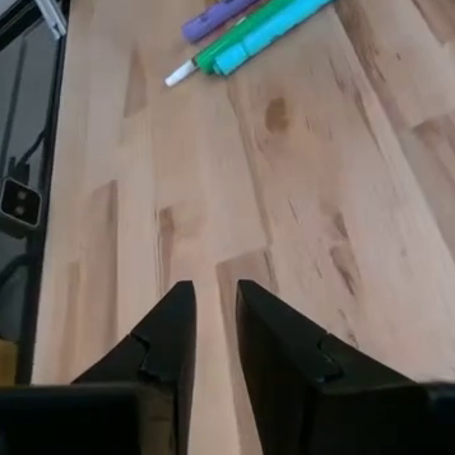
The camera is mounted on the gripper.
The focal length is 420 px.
**Fingertips to the green marker, what's the distance? Use meters. Tell me briefly.**
About 0.305 metres straight-line.

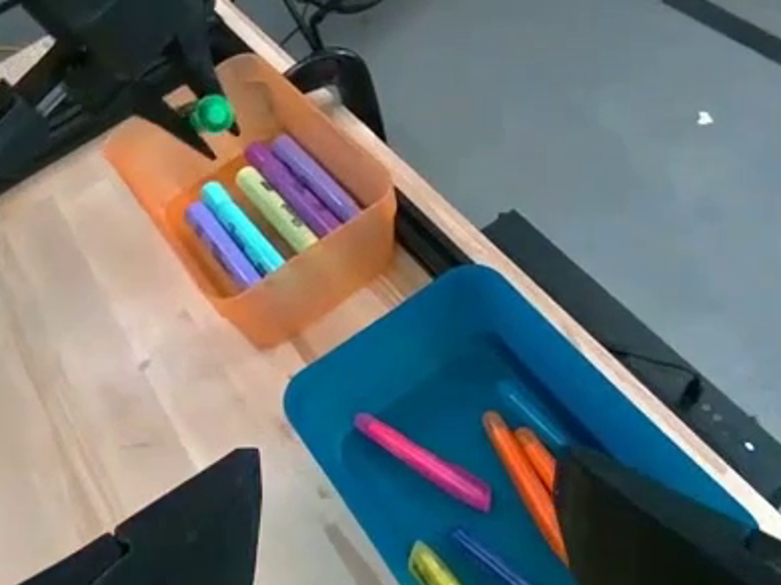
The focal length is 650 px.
**Fingertips to the green marker at x=211, y=111, what's the distance? Use meters. Tell me briefly.**
About 0.306 metres straight-line.

